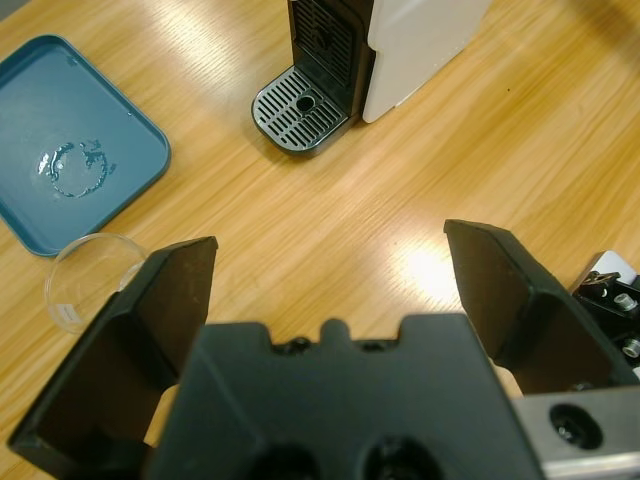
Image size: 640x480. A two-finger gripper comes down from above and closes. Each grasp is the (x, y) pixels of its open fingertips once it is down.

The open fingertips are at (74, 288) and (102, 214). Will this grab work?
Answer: Yes

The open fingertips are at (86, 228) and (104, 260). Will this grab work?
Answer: Yes

